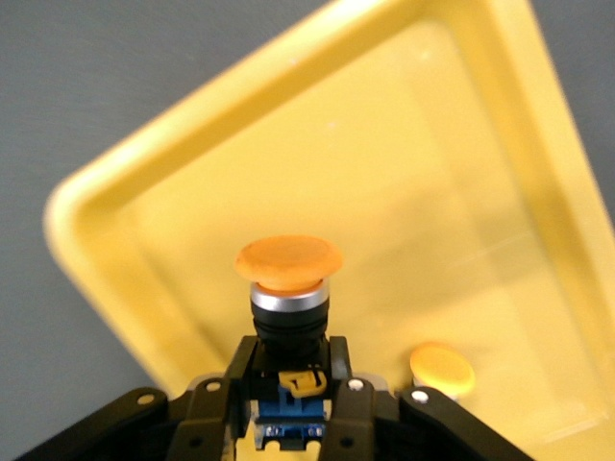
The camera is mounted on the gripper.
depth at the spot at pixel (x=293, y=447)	142 mm
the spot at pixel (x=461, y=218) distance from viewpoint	213 mm
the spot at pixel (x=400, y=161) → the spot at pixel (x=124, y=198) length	157 mm
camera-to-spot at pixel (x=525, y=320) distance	231 mm
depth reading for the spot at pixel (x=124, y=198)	211 mm
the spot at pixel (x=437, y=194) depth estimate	209 mm
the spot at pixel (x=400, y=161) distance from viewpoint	205 mm
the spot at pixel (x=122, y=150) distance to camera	184 mm
